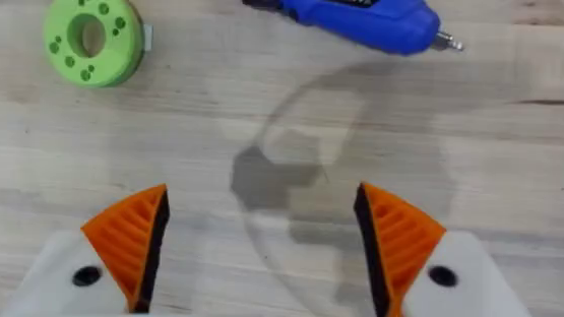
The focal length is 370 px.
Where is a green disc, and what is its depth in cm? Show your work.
Pixel: (103, 69)
Edges: (45, 43), (143, 43)
Apparent size = 143 - 45 = 98 px
True size ≈ 9.0 cm
Depth = focal length · true size / apparent size = 370 · 9.0 / 98 = 34.0 cm
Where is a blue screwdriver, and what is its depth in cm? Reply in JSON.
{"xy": [394, 25], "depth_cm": 27.2}
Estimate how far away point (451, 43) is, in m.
0.302
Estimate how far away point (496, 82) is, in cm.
30.3
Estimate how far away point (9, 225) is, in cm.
40.4
